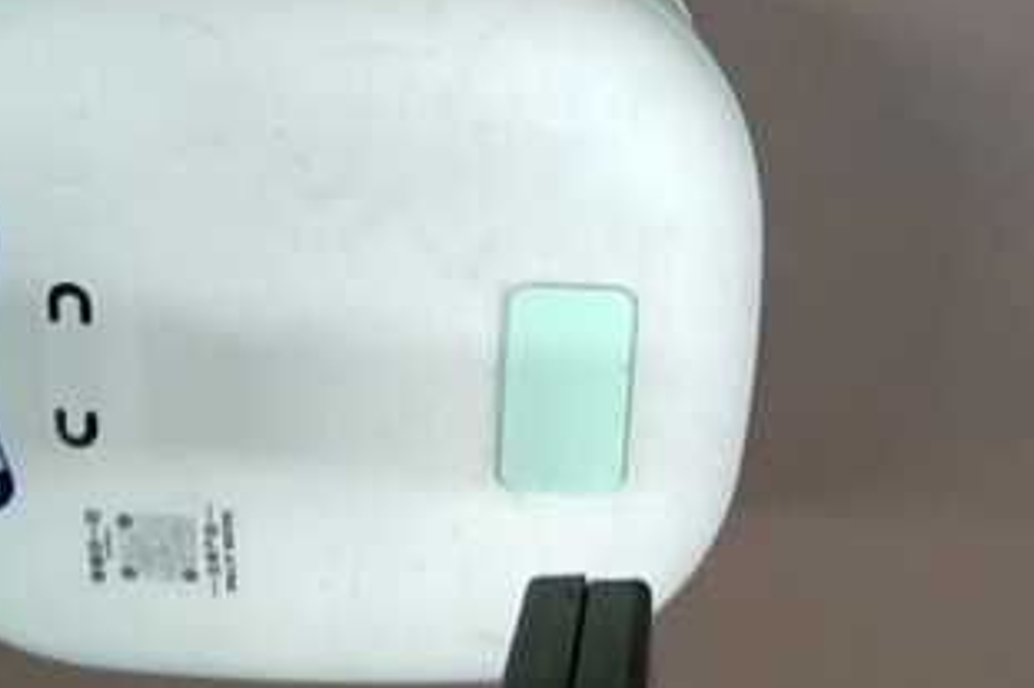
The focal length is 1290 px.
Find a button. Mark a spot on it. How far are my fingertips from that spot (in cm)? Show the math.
Where the fingertips would meet: pixel (599, 615), depth ≈ 15.5 cm
Button: pixel (566, 387), depth ≈ 24.8 cm
Forward = object depth - fingertip depth = 24.8 - 15.5 = 9.3 cm
Right of the fingertips ≈ -1.2 cm
Down from the fingertips ≈ -1.2 cm
Total distance = √(forward² + right² + down²) = √(9.3² + (-1.2)² + (-1.2)²) = 9.5 cm
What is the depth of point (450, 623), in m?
0.264
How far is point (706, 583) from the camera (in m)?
0.474
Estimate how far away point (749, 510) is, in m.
0.466
